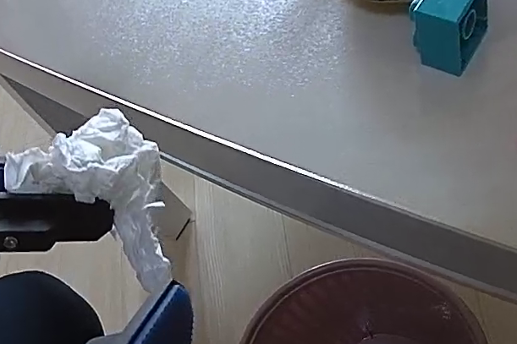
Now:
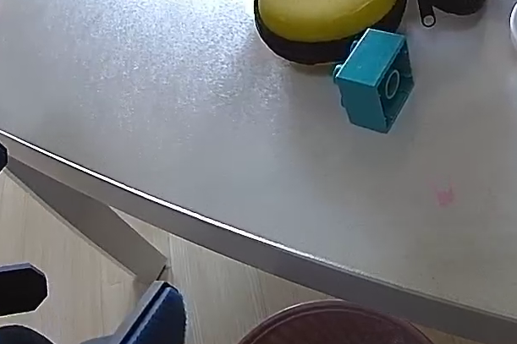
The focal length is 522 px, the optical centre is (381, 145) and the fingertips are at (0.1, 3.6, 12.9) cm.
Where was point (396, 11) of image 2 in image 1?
out of view
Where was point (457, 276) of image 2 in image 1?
out of view
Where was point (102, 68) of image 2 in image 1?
[149, 1]
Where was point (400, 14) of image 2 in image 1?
out of view
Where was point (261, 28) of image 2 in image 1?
out of view
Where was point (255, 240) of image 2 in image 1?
[313, 178]
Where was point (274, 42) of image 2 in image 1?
out of view
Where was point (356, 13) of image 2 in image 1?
out of view
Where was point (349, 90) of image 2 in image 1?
[427, 27]
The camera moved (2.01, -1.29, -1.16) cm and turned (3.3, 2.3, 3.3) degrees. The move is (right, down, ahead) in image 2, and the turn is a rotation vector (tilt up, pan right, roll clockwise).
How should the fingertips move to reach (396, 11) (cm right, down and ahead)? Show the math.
Match in image 1: out of view, so can't triangulate
Estimated depth: about 24.2 cm
Right of the camera: about 0.7 cm
Down from the camera: about -6.4 cm
Offset = (right, down, depth) - fingertips = (0.7, -6.4, 24.2) - (0.1, 3.6, 12.9) = (0.6, -10.0, 11.3) cm
Would the fingertips close on that exact spot? no
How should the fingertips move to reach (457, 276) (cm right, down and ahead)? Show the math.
Match in image 1: out of view, so can't triangulate
Estimated depth: about 19.0 cm
Right of the camera = (x - centre x) * depth / focal length = (457 - 381) * 19.0 / 522 = 2.8 cm
Down from the camera = (y - centre y) * depth / focal length = (276 - 145) * 19.0 / 522 = 4.8 cm
Offset = (right, down, depth) - fingertips = (2.8, 4.8, 19.0) - (0.1, 3.6, 12.9) = (2.7, 1.2, 6.1) cm
Would the fingertips close on that exact spot? no
